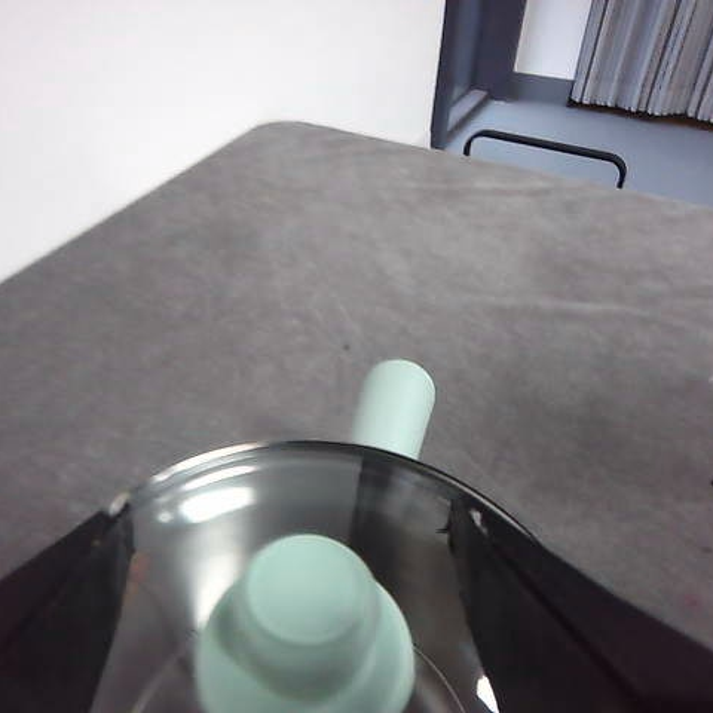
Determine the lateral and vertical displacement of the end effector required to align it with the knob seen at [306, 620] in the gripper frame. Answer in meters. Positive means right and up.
(0.002, -0.030)
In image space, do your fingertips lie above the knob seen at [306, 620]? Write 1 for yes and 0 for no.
1
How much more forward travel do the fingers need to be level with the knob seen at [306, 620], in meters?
0.008
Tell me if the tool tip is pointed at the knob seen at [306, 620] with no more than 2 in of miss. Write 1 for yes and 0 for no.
1
